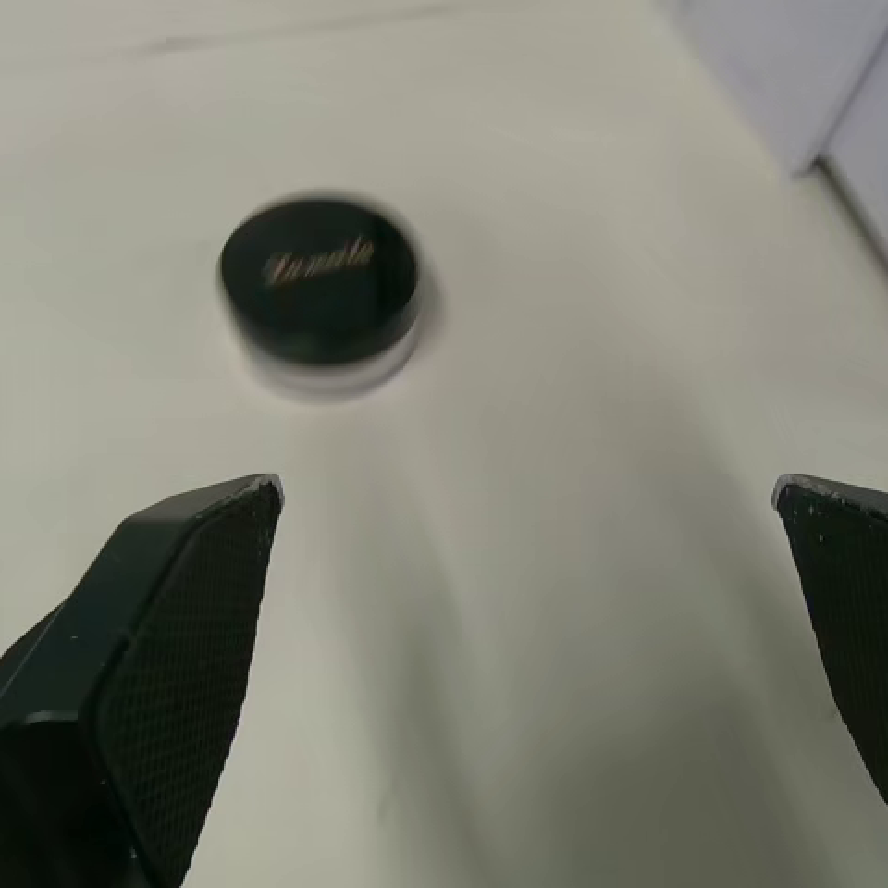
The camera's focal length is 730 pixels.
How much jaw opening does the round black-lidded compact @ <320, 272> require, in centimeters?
5cm

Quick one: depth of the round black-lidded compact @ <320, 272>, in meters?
0.19m

